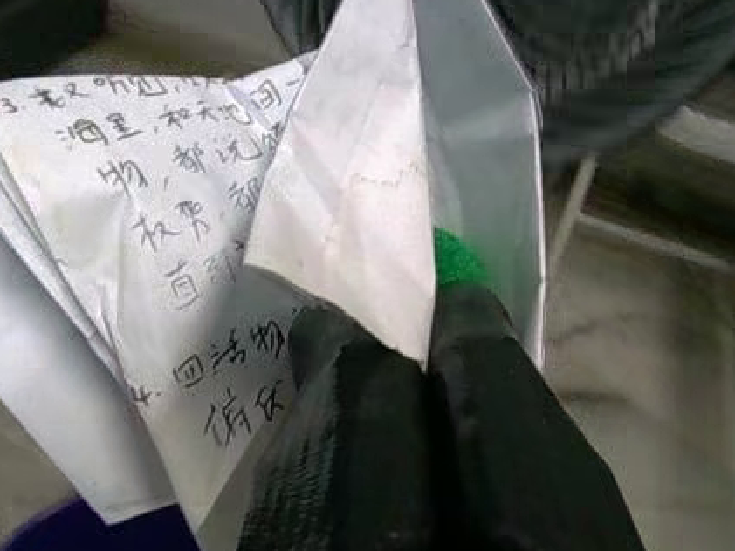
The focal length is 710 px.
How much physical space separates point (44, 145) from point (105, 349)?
28mm

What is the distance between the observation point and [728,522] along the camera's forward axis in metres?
0.880

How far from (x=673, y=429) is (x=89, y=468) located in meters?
0.983

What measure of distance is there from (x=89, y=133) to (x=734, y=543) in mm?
968

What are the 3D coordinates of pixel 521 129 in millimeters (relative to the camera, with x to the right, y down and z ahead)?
(26, -25, 121)

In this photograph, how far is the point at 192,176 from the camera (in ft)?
0.331

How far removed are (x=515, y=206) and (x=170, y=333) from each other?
0.207 feet

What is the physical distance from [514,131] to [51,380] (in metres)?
0.082

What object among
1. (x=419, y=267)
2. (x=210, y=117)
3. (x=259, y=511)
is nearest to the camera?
(x=259, y=511)

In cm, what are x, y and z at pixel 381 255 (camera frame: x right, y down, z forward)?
(0.1, -0.2, 7.8)

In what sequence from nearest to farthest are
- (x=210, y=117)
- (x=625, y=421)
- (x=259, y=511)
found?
(x=259, y=511)
(x=210, y=117)
(x=625, y=421)

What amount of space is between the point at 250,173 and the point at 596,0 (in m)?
0.290

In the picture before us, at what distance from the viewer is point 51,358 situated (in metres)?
0.091

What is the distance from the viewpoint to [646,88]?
1.147 feet

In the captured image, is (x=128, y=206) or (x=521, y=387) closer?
(x=521, y=387)

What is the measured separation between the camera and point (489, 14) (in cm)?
11.4

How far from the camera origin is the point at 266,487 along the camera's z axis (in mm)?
60

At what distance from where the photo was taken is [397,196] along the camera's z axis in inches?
3.24

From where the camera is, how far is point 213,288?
96 mm

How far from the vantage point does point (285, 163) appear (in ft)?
0.278

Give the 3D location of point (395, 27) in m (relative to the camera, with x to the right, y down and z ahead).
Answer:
(0.004, -0.032, 0.093)

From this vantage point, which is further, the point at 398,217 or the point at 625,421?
the point at 625,421

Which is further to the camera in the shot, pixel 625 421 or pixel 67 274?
pixel 625 421
